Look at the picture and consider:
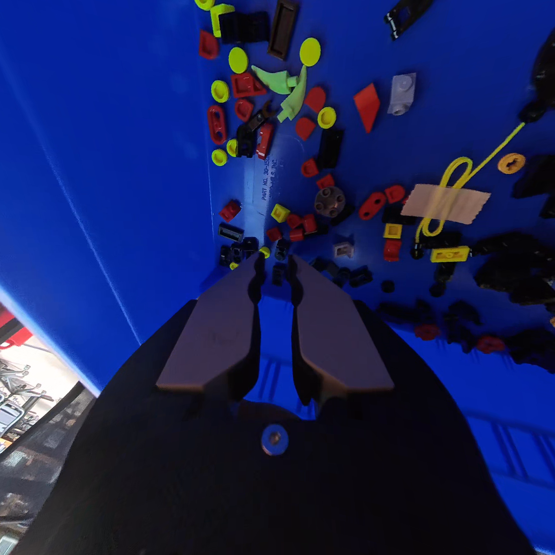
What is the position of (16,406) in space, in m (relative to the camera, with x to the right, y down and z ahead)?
(-3.995, 1.976, 3.565)

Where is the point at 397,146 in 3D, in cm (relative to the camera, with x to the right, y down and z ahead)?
(5.4, -5.9, 10.5)

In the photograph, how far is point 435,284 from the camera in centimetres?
14.6

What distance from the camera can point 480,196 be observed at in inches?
4.24

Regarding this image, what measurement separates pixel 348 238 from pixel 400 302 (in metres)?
0.063

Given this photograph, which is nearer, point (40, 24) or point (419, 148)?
point (40, 24)

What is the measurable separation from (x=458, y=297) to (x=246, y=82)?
0.168 meters

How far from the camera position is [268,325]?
6.69 inches

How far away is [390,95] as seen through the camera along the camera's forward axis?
92mm

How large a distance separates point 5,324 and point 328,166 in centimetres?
243.6

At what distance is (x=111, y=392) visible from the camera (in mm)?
62

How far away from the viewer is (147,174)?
3.67 inches

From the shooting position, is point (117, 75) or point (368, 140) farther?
point (368, 140)

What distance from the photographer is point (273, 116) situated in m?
0.108

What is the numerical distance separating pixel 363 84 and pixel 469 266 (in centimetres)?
11.1

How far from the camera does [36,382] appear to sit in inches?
134.50

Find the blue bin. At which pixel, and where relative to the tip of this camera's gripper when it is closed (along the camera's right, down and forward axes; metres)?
(90, 150), offset (-0.056, -0.024, -0.082)

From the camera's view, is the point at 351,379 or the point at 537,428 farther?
the point at 537,428
